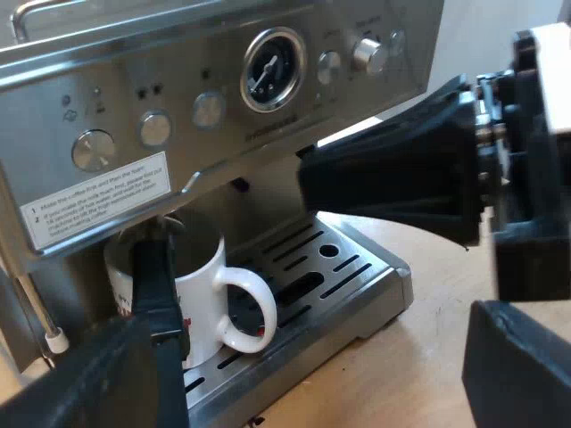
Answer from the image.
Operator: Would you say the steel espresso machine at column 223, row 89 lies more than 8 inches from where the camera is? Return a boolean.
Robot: true
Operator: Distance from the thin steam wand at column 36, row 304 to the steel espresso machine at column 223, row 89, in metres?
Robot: roughly 0.202 metres
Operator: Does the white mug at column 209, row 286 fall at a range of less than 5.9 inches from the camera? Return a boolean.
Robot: false
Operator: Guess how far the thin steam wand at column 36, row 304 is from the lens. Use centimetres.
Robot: roughly 35.9 centimetres
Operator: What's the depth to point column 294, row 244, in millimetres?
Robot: roughly 521 millimetres
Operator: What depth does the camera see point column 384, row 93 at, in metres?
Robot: roughly 0.362 metres
